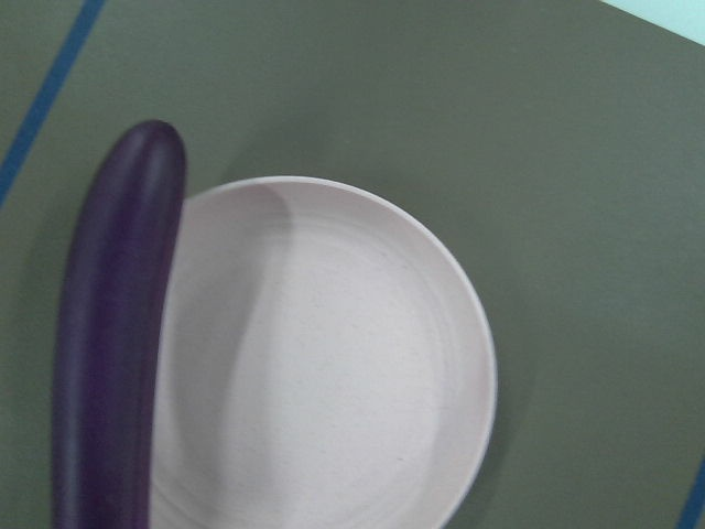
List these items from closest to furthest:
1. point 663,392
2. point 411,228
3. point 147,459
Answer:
point 147,459
point 411,228
point 663,392

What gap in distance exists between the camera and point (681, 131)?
277mm

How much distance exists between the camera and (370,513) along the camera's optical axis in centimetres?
24.8

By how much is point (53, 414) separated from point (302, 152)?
6.56 inches

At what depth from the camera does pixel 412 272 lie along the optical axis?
0.257m

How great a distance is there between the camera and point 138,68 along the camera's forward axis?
0.273 meters

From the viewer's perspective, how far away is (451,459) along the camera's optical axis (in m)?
0.245

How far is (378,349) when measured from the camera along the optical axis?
0.260m

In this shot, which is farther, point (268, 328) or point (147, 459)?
point (268, 328)

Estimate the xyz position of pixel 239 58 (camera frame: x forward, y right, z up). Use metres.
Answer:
(0.274, -0.061, 0.112)

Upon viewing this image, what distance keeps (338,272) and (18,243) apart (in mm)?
168

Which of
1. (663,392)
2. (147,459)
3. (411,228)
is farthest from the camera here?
(663,392)

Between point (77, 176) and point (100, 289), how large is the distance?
103 millimetres

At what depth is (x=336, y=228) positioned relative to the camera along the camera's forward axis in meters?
0.260

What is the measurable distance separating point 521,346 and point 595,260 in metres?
0.061

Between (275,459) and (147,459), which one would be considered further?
(275,459)

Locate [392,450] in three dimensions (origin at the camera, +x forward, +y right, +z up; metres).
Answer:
(0.256, 0.020, -0.092)

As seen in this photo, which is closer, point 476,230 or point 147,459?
point 147,459

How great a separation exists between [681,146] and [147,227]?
275 mm

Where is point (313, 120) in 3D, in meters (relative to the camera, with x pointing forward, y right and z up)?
(0.273, -0.021, 0.078)

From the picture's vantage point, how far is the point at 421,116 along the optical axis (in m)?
0.274

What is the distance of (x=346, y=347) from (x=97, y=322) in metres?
0.116

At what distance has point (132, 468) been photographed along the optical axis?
0.683 feet
